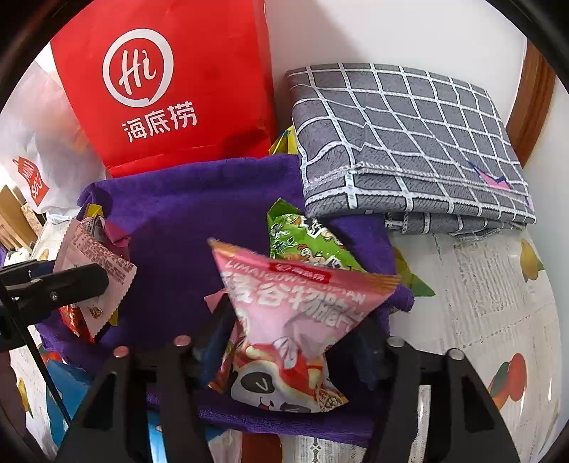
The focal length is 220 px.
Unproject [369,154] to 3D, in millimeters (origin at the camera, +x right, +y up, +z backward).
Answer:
(60, 65, -146)

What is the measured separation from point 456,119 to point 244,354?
13.17 inches

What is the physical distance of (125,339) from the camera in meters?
0.130

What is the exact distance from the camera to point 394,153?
0.154 meters

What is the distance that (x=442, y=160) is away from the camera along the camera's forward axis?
160mm

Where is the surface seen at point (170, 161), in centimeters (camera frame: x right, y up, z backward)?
(-13.0, 8.8, -20.5)

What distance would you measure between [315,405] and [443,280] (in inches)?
5.98

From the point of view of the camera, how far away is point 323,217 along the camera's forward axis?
14.6 centimetres

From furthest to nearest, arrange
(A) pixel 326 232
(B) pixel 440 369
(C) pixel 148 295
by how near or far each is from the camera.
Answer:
(C) pixel 148 295, (A) pixel 326 232, (B) pixel 440 369

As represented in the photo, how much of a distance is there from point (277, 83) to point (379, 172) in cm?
20.6

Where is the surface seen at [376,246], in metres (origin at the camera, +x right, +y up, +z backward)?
(0.056, -0.003, -0.134)

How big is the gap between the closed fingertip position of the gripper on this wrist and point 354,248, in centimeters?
5.2

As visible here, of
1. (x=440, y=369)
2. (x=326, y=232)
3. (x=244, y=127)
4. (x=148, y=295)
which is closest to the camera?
(x=440, y=369)

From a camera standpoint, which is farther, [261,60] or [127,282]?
[261,60]

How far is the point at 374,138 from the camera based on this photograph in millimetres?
161

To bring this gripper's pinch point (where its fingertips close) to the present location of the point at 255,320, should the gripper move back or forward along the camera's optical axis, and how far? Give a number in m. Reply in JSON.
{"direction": "back", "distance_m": 0.052}

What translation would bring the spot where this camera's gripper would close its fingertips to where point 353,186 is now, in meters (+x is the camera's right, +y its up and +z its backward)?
(0.040, 0.072, -0.003)

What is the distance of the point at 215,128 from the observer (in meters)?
0.178

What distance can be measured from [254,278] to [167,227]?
157 millimetres

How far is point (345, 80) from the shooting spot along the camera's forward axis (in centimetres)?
20.6

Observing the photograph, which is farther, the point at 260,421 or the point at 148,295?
the point at 148,295

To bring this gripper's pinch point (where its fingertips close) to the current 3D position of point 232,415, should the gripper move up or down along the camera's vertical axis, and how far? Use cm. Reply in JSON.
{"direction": "down", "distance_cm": 5.3}

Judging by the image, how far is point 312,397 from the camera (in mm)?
68

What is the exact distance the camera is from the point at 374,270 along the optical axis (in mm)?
123

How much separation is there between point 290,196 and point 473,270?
0.632 feet

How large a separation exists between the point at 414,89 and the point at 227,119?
9.27 inches
